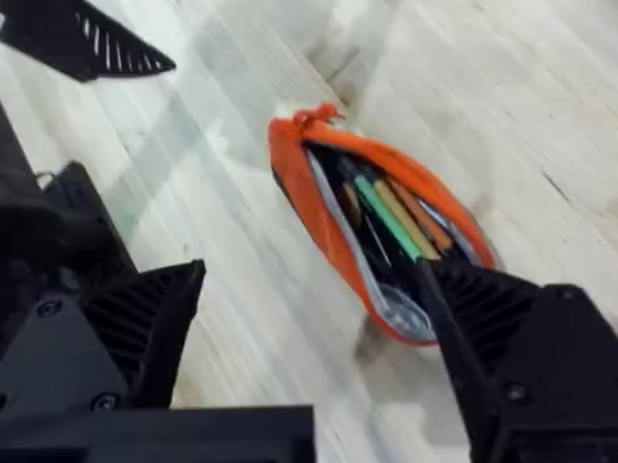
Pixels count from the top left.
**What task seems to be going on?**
Gripping or handling a pencil case

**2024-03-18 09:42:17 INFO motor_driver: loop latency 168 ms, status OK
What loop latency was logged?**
168 ms

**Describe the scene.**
An open orange pouch holding several pen-like items lies on a pale, wood-look surface. Black gripper fingers reach in from the lower part of the view, and other dark objects show at the left. The image is somewhat blurry.

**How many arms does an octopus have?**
An octopus has eight arms.

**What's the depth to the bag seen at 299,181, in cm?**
39.3 centimetres

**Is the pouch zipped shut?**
No, it's open.

